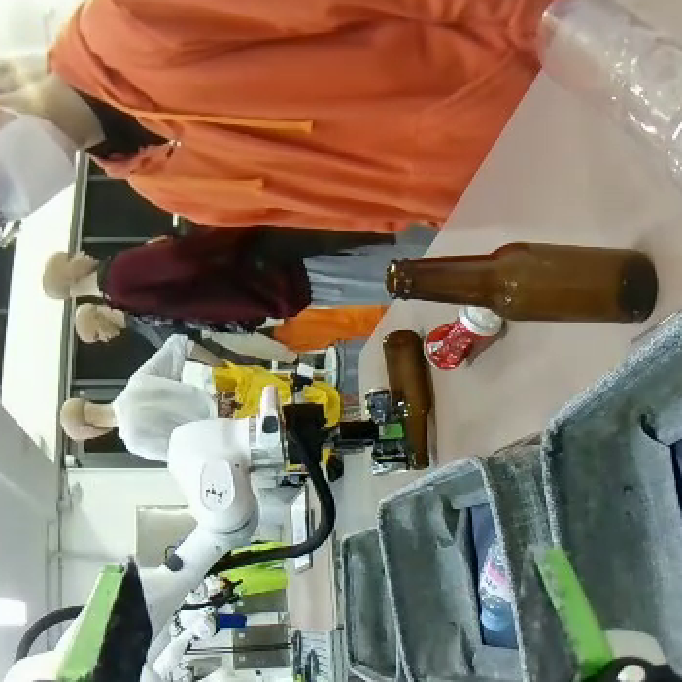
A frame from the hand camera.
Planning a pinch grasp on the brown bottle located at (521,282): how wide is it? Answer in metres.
0.051 metres
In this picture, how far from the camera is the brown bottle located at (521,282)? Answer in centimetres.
44.1 centimetres
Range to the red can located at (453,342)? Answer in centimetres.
75.7 centimetres
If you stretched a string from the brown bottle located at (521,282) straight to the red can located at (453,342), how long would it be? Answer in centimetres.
31.6 centimetres
